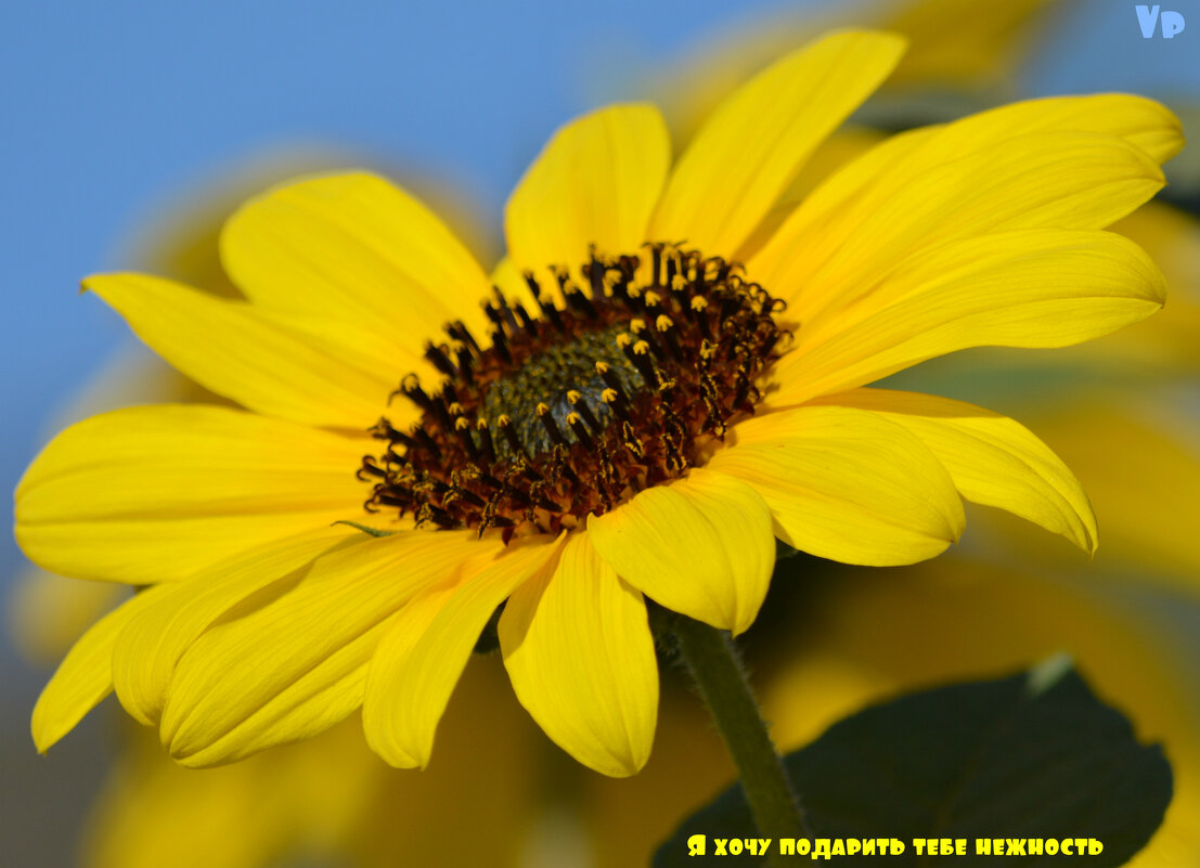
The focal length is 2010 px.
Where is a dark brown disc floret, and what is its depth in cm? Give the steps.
Pixel: (578, 394)
Edges: (365, 506), (772, 297)
Size in the image = sqrt((772 - 365)^2 + (506 - 297)^2) = 458 px
Actual size: about 3.9 cm
Distance = focal length * actual size / size in the image = 2010 * 3.9 / 458 = 17.1 cm
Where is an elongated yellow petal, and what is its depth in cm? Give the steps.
Pixel: (957, 184)
Edges: (749, 263), (1177, 120)
Size in the image = sqrt((1177 - 749)^2 + (263 - 120)^2) = 451 px
Actual size: about 3.6 cm
Distance = focal length * actual size / size in the image = 2010 * 3.6 / 451 = 16.0 cm
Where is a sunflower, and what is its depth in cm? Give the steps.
Pixel: (580, 409)
Edges: (34, 711), (1176, 149)
Size in the image = sqrt((1176 - 34)^2 + (711 - 149)^2) = 1273 px
Actual size: about 10.1 cm
Distance = focal length * actual size / size in the image = 2010 * 10.1 / 1273 = 15.9 cm
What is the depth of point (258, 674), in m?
0.143
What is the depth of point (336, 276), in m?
0.190
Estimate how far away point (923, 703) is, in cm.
16.7
